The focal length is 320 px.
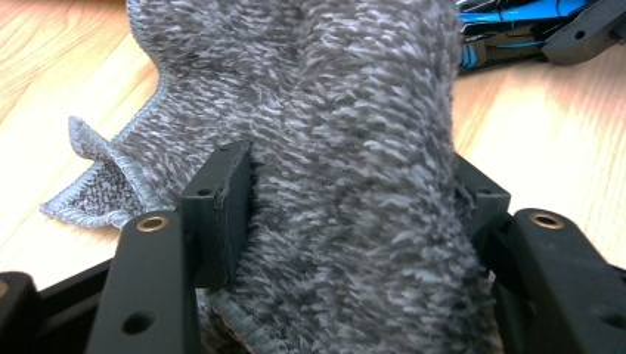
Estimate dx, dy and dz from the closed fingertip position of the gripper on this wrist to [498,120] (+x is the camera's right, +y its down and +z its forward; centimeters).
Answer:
(7.1, -1.9, 2.2)

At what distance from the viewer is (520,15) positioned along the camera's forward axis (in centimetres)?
12.4

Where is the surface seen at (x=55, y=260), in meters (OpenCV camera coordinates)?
(-0.087, 0.028, 0.107)

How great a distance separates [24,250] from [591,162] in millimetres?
207

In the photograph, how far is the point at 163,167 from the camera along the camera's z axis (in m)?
0.100

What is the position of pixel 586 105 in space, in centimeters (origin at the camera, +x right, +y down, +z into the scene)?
(11.5, -3.0, 13.3)

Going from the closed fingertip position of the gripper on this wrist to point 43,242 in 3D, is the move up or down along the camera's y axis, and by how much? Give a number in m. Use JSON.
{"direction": "down", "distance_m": 0.027}

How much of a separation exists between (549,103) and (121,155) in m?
0.164

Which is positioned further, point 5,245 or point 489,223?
point 5,245

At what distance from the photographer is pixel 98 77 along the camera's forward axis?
0.141 metres

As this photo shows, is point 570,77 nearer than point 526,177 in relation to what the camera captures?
No

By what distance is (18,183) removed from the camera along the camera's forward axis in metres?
0.119

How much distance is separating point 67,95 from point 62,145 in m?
0.026

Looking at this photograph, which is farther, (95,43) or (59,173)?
(95,43)

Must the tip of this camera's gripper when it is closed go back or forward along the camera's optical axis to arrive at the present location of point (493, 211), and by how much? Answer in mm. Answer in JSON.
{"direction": "back", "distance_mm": 38}

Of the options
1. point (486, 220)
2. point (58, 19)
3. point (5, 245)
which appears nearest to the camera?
point (486, 220)

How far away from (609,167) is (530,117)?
0.032 meters

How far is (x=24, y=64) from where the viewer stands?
14.5cm

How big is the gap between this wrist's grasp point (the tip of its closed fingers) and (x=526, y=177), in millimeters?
76

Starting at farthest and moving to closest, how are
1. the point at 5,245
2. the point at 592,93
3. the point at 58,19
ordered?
the point at 58,19 → the point at 592,93 → the point at 5,245

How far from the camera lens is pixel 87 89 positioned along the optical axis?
13.9 centimetres

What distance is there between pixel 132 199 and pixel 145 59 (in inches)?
3.13

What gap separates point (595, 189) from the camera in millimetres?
116

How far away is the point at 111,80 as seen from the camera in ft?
0.461

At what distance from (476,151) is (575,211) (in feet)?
0.127

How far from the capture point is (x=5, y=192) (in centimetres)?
11.8

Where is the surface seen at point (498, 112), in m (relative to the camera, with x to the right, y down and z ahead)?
(0.076, -0.027, 0.132)
